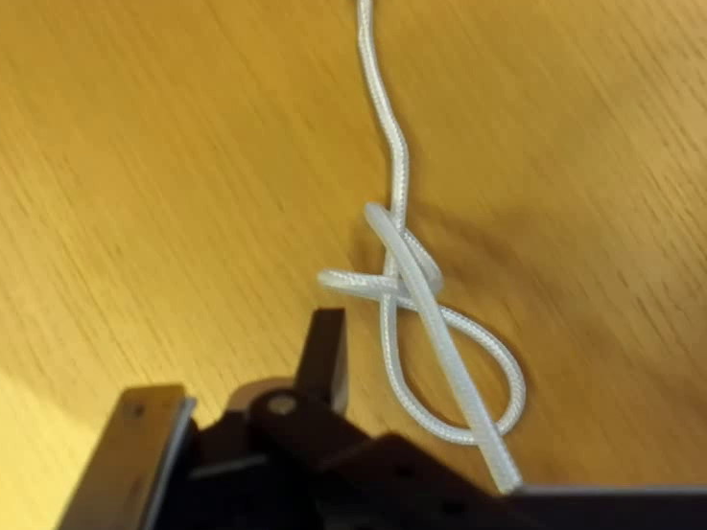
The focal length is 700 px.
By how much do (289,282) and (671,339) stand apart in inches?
6.22

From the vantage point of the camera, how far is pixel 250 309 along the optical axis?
305mm

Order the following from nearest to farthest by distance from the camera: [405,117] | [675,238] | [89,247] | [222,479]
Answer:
[222,479]
[675,238]
[405,117]
[89,247]

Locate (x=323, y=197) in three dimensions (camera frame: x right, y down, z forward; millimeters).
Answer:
(-12, -29, 302)

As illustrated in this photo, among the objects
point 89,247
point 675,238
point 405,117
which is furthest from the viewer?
point 89,247

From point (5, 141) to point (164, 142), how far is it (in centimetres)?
7.6

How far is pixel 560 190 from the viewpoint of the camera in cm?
28.2

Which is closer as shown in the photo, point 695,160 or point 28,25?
point 695,160

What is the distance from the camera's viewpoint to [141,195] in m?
0.318

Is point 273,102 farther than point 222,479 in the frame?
Yes

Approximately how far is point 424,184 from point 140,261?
0.128 m

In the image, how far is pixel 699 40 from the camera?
0.274 m

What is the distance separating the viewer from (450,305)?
0.947 feet

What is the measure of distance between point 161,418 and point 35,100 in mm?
263

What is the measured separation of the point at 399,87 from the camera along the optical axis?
298 mm

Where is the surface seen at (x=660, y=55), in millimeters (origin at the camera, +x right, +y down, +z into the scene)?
(125, -86, 277)

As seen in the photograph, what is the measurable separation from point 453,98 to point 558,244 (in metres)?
0.076

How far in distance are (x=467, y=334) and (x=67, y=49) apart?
0.220 m

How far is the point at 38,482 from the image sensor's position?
31.9 centimetres

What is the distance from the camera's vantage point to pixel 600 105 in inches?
11.05

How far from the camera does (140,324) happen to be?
315 millimetres

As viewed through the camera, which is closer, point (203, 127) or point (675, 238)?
point (675, 238)

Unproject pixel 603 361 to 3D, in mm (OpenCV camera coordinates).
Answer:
(101, 39, 275)
